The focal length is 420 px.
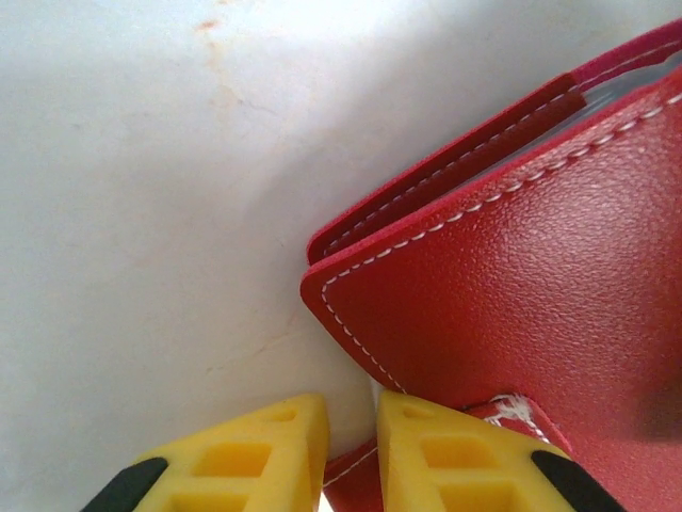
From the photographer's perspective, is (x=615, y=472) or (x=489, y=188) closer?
(x=489, y=188)

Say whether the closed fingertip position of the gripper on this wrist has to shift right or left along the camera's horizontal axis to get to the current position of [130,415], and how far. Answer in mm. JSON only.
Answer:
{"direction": "left", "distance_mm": 42}

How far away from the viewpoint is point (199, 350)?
8.1cm

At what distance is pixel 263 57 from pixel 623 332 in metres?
0.079

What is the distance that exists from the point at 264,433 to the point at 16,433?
4.6cm

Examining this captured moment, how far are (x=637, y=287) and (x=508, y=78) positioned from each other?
0.047 m

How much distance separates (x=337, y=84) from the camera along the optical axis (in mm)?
77

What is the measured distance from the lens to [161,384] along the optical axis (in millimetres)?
80

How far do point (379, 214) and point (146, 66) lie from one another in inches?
1.80

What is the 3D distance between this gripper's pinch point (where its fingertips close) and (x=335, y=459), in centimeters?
1.1

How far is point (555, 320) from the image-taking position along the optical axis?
0.071 metres

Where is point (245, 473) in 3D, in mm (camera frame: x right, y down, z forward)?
(-16, 37, 70)

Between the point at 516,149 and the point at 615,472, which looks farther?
the point at 615,472

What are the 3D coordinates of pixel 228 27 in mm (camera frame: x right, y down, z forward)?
(-19, -38, 70)

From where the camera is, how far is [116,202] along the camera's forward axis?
0.071m

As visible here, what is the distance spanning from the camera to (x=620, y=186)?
0.060m

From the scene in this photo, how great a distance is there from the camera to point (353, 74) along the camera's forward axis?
7.7 cm

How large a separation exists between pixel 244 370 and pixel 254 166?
0.132 feet

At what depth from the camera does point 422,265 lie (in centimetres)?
6.6

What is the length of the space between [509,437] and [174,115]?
0.077 meters

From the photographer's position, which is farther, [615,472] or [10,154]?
[615,472]

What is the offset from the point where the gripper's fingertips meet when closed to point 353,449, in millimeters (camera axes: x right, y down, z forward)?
(1, 9, 1)

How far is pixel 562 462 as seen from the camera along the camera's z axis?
61 millimetres

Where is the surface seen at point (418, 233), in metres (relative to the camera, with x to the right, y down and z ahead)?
(0.012, -0.003, 0.064)
